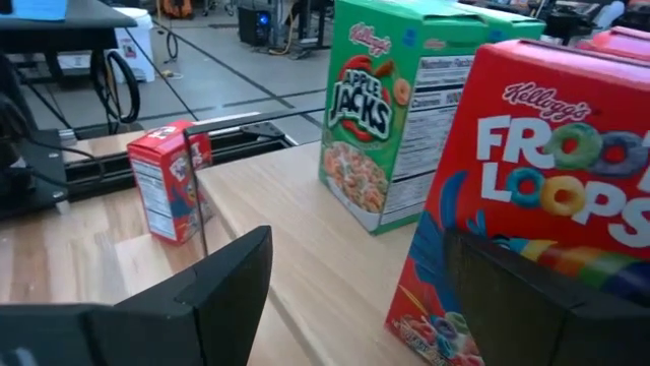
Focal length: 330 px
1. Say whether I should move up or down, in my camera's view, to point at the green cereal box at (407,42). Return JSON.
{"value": "up"}
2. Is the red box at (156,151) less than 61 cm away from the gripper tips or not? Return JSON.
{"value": true}
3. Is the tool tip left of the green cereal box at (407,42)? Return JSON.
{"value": true}
